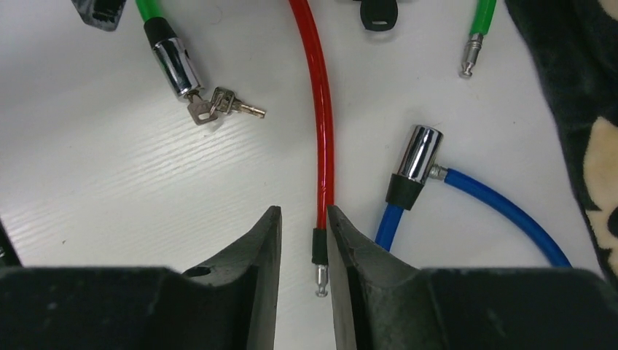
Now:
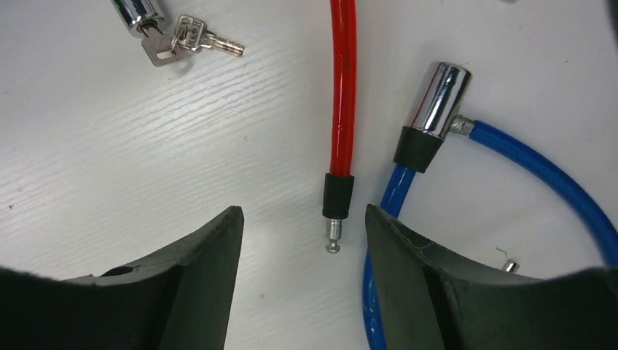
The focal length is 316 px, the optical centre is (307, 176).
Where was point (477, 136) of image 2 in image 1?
[450, 181]
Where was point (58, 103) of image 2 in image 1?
[112, 155]
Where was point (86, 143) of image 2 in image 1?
[132, 187]
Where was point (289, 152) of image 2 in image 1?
[301, 194]
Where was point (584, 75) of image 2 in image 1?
[528, 133]
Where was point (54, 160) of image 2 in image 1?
[104, 201]
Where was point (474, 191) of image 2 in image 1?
[450, 224]
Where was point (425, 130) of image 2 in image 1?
[409, 176]
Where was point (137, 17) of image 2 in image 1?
[184, 89]
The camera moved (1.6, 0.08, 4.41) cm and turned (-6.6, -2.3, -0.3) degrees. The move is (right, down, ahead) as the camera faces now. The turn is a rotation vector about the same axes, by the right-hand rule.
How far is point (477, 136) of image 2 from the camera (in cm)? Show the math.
In image 1: (450, 181)
Lens distortion: small
With the camera's turn undone = (450, 181) rotated by (6.6, 2.3, 0.3) degrees = (466, 145)
Disparity in x = 466 − 477 = -11 px
Pixels from centre = 466 − 307 = 159 px
Depth = (focal length × move right − pixels from centre × move ahead) ÷ disparity = (316 × 1.6 − 159 × 4.41) ÷ (-11) = (505.6 − 701.19) ÷ (-11) = -195.59 ÷ (-11) = 17.8 cm
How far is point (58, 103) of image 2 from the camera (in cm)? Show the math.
In image 1: (112, 155)
Lens distortion: small
With the camera's turn undone = (112, 155) rotated by (6.6, 2.3, 0.3) degrees = (127, 118)
Disparity in x = 127 − 58 = 69 px
Pixels from centre = 127 − 307 = -180 px
Depth = (focal length × move right − pixels from centre × move ahead) ÷ disparity = (316 × 1.6 − (-180) × 4.41) ÷ 69 = (505.6 − (-793.8)) ÷ 69 = 1299.4 ÷ 69 = 18.8 cm
